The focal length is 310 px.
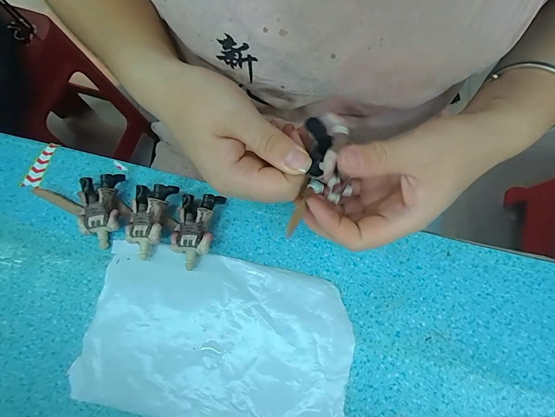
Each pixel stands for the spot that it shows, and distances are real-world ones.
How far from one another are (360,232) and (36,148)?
0.993 ft

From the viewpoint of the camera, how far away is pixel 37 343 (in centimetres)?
23.4

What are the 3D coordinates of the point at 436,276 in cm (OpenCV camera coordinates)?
(12.5, 5.3, 24.5)

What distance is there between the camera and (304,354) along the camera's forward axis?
22.7 cm

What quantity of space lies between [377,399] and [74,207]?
28.2cm

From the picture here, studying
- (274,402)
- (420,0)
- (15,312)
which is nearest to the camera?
(420,0)

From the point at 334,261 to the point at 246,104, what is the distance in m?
0.14

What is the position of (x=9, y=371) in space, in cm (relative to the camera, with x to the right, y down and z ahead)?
(-19.6, 12.0, 22.7)

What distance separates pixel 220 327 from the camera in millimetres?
236

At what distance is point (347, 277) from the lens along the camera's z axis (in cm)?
24.7

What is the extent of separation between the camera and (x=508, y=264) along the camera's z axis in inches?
9.70

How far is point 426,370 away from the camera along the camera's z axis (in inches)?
8.74

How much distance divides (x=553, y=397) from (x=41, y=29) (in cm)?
99.1

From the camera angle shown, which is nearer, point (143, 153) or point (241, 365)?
point (241, 365)

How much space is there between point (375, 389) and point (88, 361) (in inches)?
8.25

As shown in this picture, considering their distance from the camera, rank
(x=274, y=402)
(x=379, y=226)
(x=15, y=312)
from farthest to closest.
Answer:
(x=15, y=312)
(x=274, y=402)
(x=379, y=226)

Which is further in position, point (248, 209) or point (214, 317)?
point (248, 209)

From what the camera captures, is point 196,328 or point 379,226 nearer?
point 379,226

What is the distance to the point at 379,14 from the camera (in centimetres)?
16.3

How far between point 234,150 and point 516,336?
244mm

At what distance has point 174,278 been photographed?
9.79 inches

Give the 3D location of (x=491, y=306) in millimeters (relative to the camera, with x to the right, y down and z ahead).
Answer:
(164, 75, 237)

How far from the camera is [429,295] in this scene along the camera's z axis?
0.787 ft
